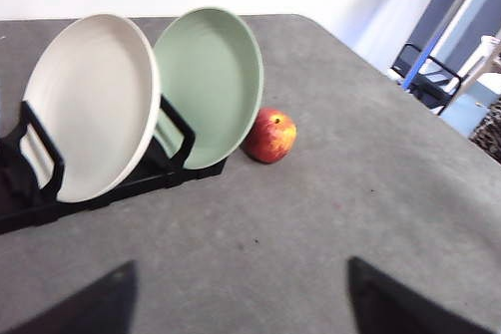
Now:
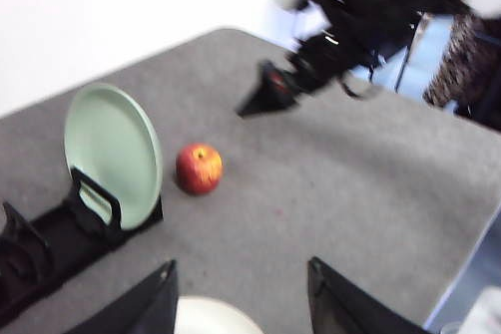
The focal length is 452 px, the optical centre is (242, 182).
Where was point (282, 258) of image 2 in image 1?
[337, 252]
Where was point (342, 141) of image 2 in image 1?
[405, 160]
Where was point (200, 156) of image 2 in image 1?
[277, 122]
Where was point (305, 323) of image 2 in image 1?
[354, 324]
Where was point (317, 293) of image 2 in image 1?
on the gripper
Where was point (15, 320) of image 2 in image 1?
[52, 223]
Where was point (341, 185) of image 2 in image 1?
[401, 202]
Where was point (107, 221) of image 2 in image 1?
[170, 154]
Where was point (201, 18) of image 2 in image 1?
out of view
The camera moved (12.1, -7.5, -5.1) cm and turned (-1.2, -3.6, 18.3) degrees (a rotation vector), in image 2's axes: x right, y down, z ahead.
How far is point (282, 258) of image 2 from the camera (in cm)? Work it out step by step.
In image 1: (337, 252)
Lens distortion: small
Corrected for the turn = (337, 252) rotated by (1.2, 3.6, -18.3) degrees = (382, 205)
Parallax in x = 382 − 282 = 100 px
Pixels from centre = 382 − 242 = 140 px
Depth = (focal length × move right − pixels from centre × move ahead) / parallax = (452 × 12.1 − 140 × (-5.1)) / 100 = (5469.2 − (-714)) / 100 = 6183.2 / 100 = 61.8 cm
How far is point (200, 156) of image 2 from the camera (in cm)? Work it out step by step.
In image 1: (277, 122)
Lens distortion: small
Corrected for the turn = (277, 122) rotated by (1.2, 3.6, -18.3) degrees = (283, 100)
Parallax in x = 283 − 200 = 83 px
Pixels from centre = 283 − 242 = 41 px
Depth = (focal length × move right − pixels from centre × move ahead) / parallax = (452 × 12.1 − 41 × (-5.1)) / 83 = (5469.2 − (-209.1)) / 83 = 5678.3 / 83 = 68.4 cm
